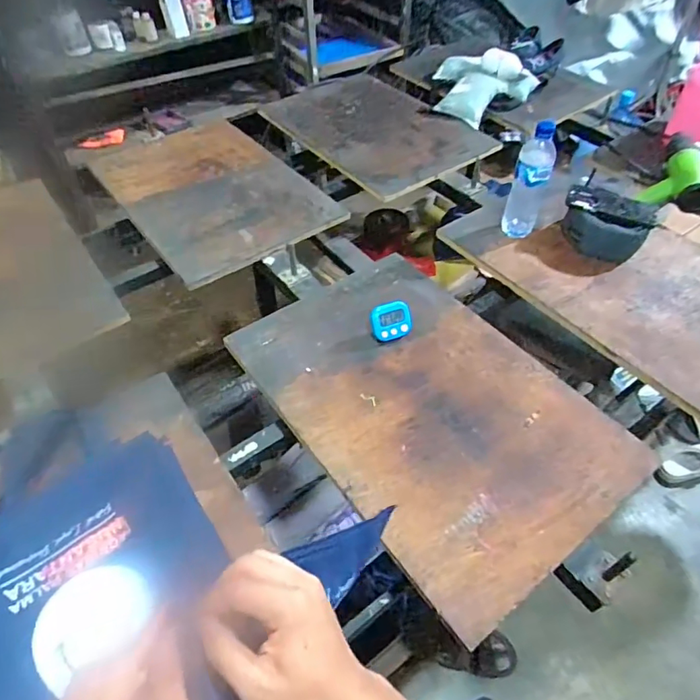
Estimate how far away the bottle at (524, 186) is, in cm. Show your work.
Edges: (549, 119), (512, 238)
Real size ≈ 24.3 cm
Apparent size = √((549 − 512)² + (238 − 119)²) = 125 px
Focal length ≈ 500 px
Distance = focal length × real size ÷ apparent size = 500 × 24.3 ÷ 125 = 97.2 cm
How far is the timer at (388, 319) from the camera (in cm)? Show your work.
Edges: (369, 322), (412, 322)
Real size ≈ 7.4 cm
Apparent size = 412 − 369 = 43 px
Distance = focal length × real size ÷ apparent size = 500 × 7.4 ÷ 43 = 86.0 cm
